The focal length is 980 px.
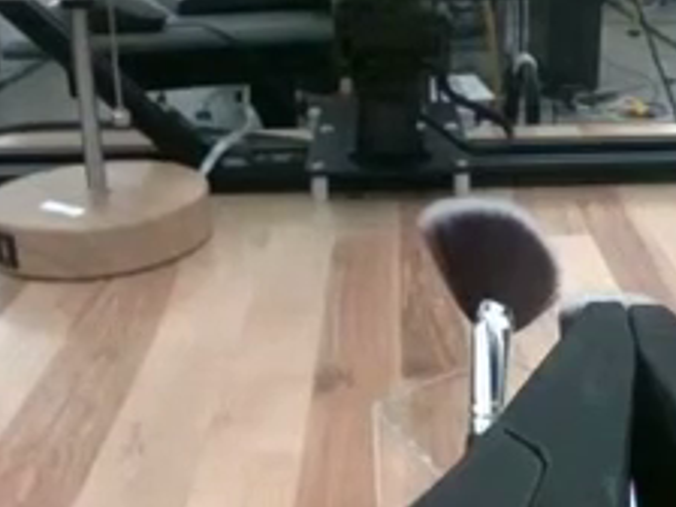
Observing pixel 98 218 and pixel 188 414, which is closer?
pixel 188 414

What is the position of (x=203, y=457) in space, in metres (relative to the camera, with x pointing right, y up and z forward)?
(-0.054, -0.086, 0.448)

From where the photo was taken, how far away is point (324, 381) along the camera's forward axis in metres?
0.500

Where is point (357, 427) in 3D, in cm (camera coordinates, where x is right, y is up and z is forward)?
(1.1, -7.8, 46.1)

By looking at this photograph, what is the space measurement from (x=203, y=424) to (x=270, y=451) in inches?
1.61

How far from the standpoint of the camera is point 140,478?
0.438m

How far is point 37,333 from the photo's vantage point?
57.0 cm

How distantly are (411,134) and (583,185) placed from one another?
0.141 metres

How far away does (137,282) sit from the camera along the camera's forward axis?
627 mm

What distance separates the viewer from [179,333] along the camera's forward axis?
55.9cm

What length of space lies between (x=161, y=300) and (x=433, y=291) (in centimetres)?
15.6

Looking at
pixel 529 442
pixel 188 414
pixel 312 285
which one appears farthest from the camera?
pixel 312 285

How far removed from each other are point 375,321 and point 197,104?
572 mm

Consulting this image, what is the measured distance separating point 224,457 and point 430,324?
5.97 inches

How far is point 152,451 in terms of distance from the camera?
456mm

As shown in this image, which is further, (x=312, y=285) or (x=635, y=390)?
(x=312, y=285)

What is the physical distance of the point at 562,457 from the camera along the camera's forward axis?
6.9cm

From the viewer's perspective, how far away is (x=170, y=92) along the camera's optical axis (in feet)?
3.481

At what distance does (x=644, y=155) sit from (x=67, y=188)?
0.432 m

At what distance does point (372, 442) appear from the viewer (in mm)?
449

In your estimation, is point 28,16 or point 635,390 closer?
point 635,390

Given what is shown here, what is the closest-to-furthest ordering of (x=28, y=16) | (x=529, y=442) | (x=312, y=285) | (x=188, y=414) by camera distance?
(x=529, y=442)
(x=188, y=414)
(x=312, y=285)
(x=28, y=16)

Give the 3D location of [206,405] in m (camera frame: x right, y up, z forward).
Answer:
(-0.058, -0.070, 0.487)
